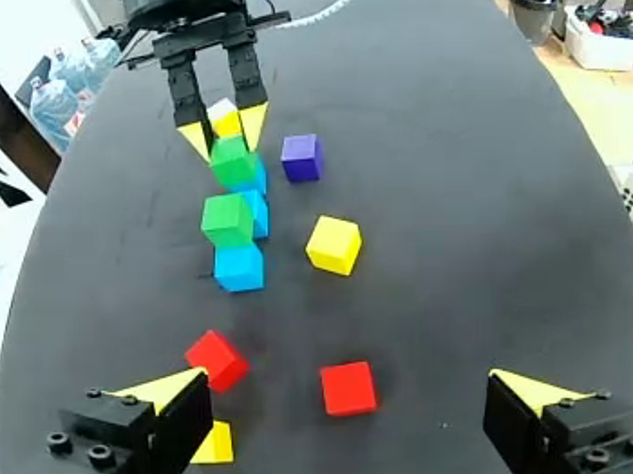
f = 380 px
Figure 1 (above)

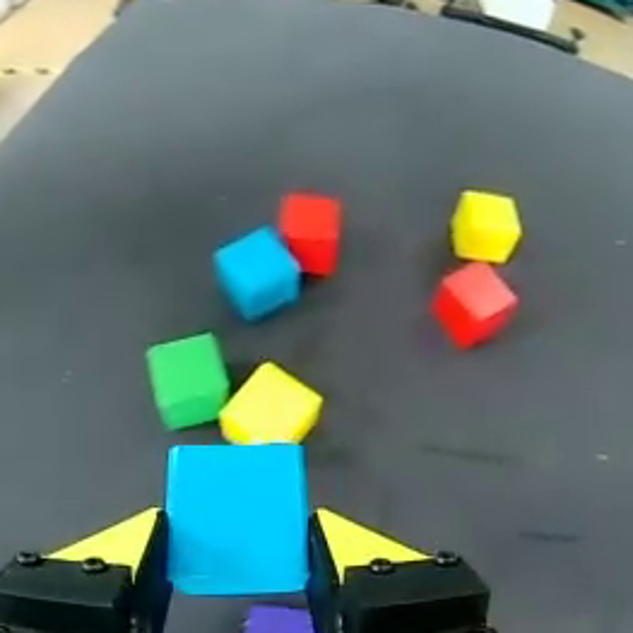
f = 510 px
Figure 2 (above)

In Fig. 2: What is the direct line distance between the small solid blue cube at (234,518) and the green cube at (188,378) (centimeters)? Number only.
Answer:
12.5
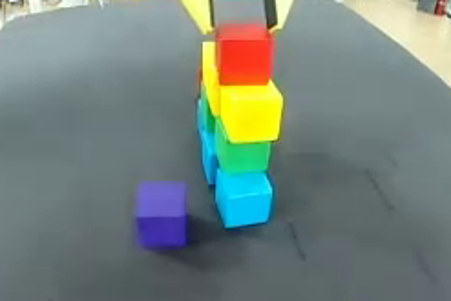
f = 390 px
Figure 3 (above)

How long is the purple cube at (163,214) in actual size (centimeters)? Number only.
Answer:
4.3
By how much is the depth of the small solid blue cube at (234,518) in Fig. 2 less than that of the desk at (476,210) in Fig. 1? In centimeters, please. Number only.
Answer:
21.0
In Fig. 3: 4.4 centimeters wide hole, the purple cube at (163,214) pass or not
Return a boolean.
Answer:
True
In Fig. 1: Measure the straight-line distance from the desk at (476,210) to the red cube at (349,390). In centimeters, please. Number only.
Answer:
18.1
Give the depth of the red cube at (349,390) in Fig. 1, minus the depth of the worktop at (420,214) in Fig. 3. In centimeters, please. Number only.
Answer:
-4.4
